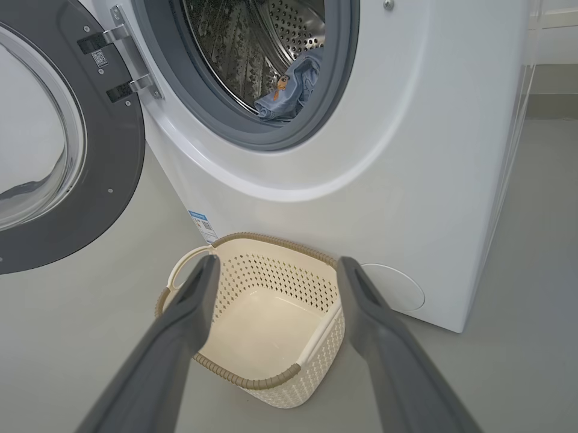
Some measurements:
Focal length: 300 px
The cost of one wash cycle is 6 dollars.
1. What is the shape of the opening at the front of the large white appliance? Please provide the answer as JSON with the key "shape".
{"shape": "round"}
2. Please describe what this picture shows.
A gripper is positioned above a cream-coloured basket on a grey floor, in front of an open white washing machine with blue fabric inside.
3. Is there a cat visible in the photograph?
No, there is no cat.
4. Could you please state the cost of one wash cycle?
6 dollars
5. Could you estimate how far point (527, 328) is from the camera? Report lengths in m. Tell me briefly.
Measured from the camera, point (527, 328) is 0.412 m away.
